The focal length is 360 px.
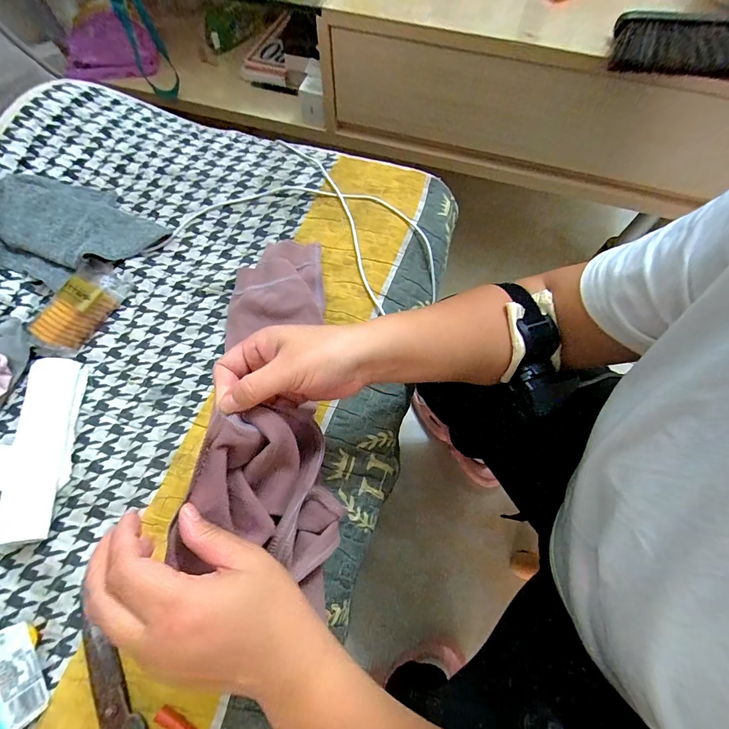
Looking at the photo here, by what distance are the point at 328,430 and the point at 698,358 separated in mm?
310

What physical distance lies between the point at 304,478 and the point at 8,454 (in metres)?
0.347

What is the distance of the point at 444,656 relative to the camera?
2.026ft

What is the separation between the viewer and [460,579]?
0.695 meters

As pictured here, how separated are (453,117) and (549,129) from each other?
17.1 centimetres

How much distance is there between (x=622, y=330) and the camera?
26.3cm

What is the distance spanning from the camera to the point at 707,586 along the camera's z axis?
0.185 metres

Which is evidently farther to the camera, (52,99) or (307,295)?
(52,99)

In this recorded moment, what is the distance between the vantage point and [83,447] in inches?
15.84

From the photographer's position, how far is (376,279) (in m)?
0.457

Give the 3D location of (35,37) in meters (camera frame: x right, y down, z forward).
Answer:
(-0.697, -0.693, 0.762)

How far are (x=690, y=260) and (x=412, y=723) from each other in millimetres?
329

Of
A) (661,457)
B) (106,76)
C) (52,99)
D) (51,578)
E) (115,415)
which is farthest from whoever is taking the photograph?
(106,76)

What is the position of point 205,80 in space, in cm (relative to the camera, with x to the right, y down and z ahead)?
(-34.1, -61.1, 77.3)

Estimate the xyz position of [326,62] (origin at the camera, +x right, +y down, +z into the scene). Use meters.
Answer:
(-0.064, -0.511, 0.609)

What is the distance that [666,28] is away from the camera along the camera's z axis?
18.71 inches

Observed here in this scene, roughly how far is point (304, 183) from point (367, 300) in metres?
0.202

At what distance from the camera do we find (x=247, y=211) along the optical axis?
0.500 m

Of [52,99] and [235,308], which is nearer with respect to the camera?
[235,308]

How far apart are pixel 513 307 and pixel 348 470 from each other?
236 millimetres

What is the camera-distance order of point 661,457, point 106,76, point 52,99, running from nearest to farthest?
point 661,457 → point 52,99 → point 106,76

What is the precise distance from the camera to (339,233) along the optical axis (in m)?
0.476

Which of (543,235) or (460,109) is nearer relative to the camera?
(460,109)
